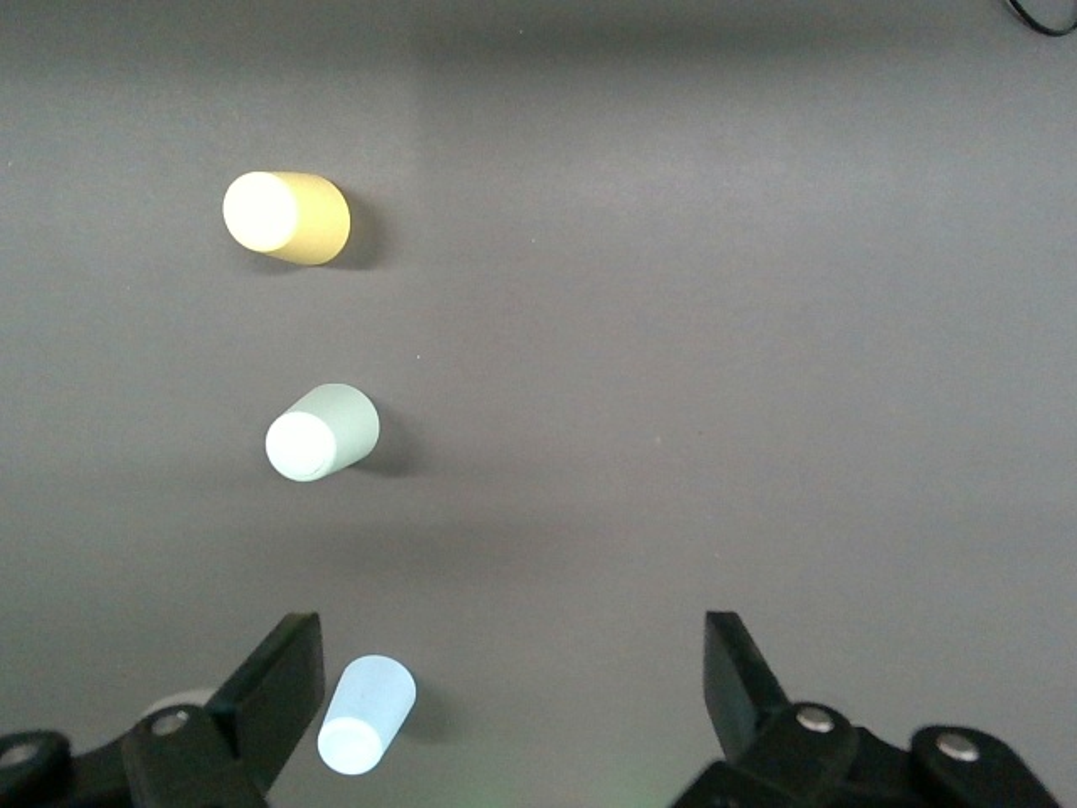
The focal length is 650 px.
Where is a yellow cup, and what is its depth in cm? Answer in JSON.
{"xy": [286, 214], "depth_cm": 47.2}
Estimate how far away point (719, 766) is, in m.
0.09
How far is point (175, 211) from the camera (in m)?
0.56
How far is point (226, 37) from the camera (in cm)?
52.6
